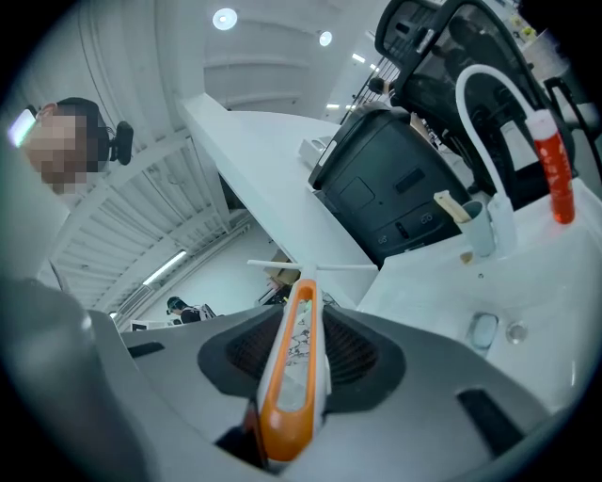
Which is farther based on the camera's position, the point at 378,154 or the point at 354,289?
the point at 354,289

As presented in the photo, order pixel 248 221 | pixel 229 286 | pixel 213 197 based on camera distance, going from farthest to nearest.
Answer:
pixel 248 221 > pixel 229 286 > pixel 213 197

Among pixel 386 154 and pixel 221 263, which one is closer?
pixel 386 154

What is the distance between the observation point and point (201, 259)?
11.640 feet

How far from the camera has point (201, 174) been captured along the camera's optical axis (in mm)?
1673

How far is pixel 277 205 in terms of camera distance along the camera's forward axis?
0.628m

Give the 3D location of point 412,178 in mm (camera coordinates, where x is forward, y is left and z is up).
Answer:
(406, -416, 213)

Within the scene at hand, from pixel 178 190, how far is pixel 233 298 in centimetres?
298.2

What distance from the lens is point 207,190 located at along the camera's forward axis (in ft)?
6.663

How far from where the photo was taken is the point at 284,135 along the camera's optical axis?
2039 millimetres

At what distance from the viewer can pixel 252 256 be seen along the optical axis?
13.371ft

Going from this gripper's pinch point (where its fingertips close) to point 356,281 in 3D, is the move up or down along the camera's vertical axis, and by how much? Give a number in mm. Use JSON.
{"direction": "down", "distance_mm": 157}

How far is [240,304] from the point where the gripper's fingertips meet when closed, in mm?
4120

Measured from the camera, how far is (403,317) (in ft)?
0.937

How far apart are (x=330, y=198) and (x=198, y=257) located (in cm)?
417.2

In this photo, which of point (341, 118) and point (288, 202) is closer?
point (288, 202)

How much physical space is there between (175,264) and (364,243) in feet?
15.030

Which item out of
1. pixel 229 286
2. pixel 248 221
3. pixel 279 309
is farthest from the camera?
pixel 248 221

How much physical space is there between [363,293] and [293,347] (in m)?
0.447

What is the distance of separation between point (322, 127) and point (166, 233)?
3840 millimetres

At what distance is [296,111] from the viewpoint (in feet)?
14.315

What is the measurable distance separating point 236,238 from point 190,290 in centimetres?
206.1

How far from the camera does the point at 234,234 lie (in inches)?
158.55

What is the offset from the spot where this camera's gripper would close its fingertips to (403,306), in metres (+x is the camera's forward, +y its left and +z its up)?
(0.205, -0.297, -0.139)

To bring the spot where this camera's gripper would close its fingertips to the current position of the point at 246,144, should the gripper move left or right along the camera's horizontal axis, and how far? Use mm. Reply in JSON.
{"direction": "left", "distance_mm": 290}

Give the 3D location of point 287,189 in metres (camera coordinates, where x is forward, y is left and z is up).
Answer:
(0.674, 0.053, 0.235)

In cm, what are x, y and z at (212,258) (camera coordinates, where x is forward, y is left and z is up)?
(377.2, 254.8, -63.5)
